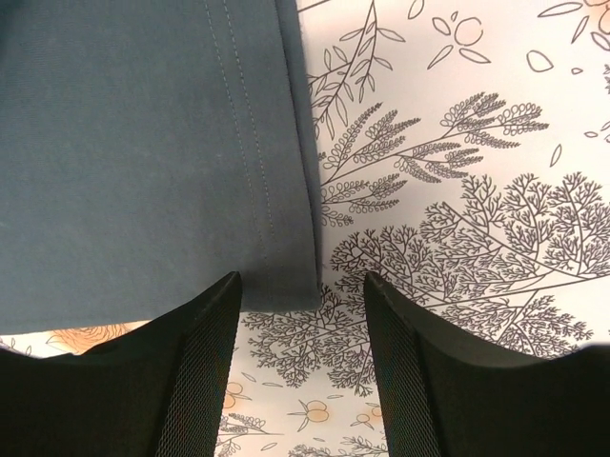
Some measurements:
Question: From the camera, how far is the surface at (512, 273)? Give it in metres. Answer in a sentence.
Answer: The surface at (512, 273) sits 0.145m from the camera.

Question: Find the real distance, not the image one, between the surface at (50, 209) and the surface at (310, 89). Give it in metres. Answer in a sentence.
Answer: Going straight from the surface at (50, 209) to the surface at (310, 89) covers 0.115m.

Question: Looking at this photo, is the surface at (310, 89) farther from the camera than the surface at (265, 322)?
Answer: no

